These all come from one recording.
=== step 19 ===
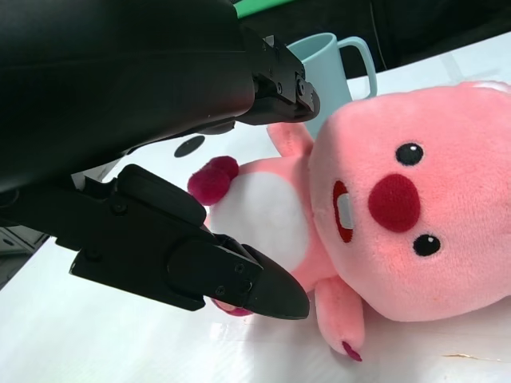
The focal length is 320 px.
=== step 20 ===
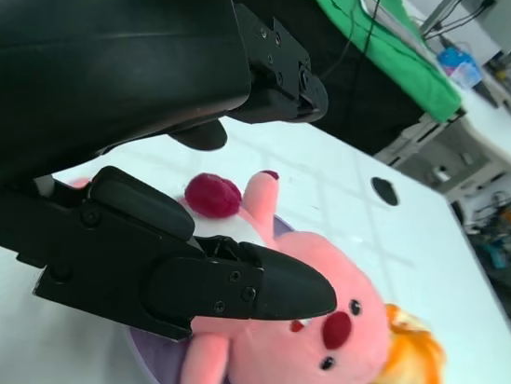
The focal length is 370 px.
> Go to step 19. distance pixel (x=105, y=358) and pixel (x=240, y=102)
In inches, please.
9.4 inches
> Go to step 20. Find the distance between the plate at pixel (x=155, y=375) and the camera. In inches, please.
7.7 inches
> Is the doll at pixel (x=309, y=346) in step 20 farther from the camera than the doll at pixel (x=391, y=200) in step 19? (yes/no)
yes
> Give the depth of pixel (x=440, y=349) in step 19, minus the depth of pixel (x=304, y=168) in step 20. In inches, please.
-14.0 inches
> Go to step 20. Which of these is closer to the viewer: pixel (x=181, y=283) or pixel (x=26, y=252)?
pixel (x=26, y=252)
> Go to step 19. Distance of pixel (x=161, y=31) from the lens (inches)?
2.7 inches
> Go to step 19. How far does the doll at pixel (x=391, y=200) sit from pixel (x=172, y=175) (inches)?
14.3 inches
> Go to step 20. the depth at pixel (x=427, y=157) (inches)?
107.9 inches
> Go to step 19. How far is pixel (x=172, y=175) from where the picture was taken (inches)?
17.5 inches
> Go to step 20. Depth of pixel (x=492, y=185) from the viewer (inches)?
96.9 inches
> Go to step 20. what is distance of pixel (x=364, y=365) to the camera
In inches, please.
7.0 inches
